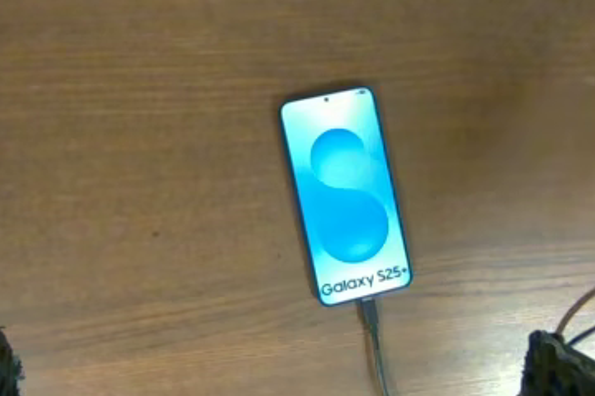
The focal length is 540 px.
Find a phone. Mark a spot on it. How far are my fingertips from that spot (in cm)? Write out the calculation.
Where the fingertips would meet: pixel (273, 362), depth ~ 9.5 cm
Phone: pixel (331, 122), depth ~ 40.6 cm
Ahead = object depth - fingertip depth = 40.6 - 9.5 = 31.1 cm
Right of the fingertips ~ 4.0 cm
Down from the fingertips ~ -7.1 cm
Straight-line distance = sqrt(ahead**2 + right**2 + down**2) = sqrt(31.1**2 + 4.0**2 + (-7.1)**2) = 32.1 cm
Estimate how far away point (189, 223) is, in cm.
39.7
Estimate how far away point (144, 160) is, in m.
0.393
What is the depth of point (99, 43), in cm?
39.0
